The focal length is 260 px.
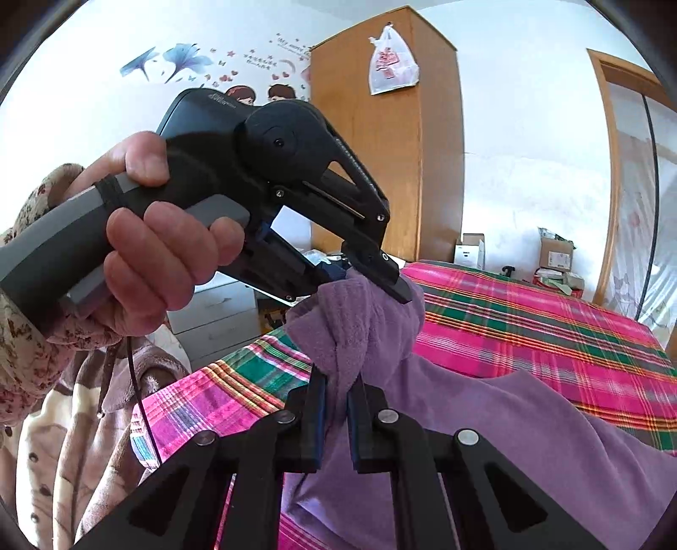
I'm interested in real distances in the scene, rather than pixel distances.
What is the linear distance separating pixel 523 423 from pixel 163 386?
0.618m

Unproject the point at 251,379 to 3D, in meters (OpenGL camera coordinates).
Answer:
(-0.094, -0.091, -0.264)

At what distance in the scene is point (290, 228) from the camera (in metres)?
1.628

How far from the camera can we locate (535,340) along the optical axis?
1.008 feet

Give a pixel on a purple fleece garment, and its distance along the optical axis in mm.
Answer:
[529, 432], 148 mm

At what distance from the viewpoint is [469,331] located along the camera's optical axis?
0.345 meters

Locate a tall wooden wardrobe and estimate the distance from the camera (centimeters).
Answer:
[381, 161], 114.0 centimeters

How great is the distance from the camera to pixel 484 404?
7.04 inches

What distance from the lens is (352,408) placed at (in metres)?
0.086

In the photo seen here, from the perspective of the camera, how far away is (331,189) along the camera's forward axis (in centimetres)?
12.6

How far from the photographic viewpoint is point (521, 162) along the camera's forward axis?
1037 mm

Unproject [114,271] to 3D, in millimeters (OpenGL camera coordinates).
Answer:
(-79, 9, -66)

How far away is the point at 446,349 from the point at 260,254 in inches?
10.20

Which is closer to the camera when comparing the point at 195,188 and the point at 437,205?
the point at 195,188

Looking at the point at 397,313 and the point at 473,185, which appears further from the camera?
the point at 473,185

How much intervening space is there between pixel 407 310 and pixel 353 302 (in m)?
0.072

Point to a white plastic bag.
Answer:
[392,64]

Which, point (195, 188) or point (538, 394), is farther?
point (538, 394)

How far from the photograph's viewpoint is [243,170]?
10.9 cm

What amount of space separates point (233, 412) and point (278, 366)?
83 mm
